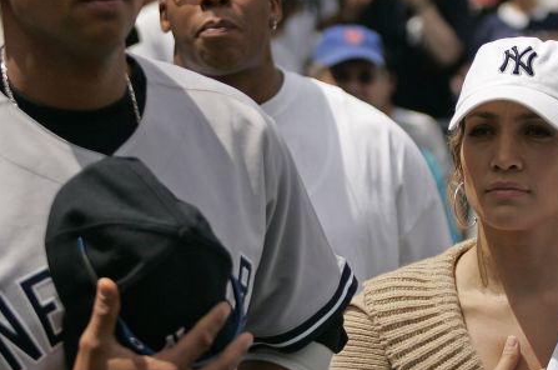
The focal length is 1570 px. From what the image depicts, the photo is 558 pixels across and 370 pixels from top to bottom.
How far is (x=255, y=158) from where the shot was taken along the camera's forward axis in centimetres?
266

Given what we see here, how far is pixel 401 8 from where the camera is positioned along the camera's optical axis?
933cm

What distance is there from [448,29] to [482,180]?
5.93m

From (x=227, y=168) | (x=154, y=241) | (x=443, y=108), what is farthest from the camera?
(x=443, y=108)

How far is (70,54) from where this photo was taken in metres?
2.46

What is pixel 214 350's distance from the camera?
2.32 m

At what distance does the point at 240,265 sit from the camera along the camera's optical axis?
258 centimetres

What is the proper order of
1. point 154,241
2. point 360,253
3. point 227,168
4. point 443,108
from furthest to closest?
point 443,108 → point 360,253 → point 227,168 → point 154,241

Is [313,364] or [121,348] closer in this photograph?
[121,348]

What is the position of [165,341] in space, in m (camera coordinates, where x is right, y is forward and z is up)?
(-0.16, 2.27, -0.22)

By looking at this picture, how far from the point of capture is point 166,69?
2732 millimetres

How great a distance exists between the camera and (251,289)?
2663 millimetres

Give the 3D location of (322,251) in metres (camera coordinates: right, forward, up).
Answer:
(0.08, 2.84, -0.12)

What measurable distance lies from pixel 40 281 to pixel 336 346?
0.72 m

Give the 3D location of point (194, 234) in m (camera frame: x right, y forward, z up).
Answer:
(-0.12, 2.23, -0.07)

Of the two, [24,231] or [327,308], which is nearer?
[24,231]

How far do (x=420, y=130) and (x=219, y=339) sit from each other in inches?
215

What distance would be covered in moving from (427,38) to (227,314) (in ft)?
22.7

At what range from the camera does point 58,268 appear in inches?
89.2

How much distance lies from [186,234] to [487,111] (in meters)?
1.21

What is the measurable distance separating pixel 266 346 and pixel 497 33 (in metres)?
6.30

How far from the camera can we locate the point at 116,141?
8.17 ft

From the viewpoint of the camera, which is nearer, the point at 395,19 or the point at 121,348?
the point at 121,348
